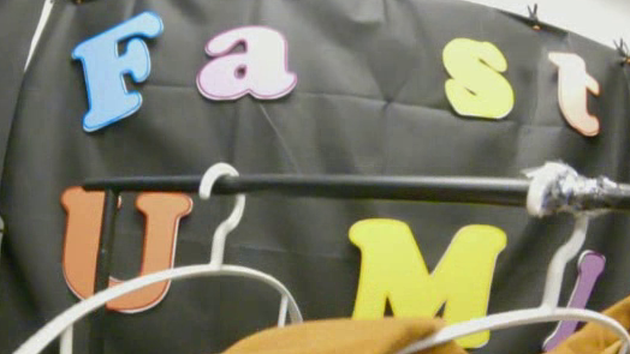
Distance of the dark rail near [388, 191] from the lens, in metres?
0.237 m

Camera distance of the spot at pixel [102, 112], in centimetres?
77.1 cm

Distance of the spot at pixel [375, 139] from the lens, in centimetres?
78.0 cm

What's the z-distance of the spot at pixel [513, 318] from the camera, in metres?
0.173 m

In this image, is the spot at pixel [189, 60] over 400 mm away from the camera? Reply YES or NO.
YES

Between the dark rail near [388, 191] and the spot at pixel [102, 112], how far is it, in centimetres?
76.2 cm

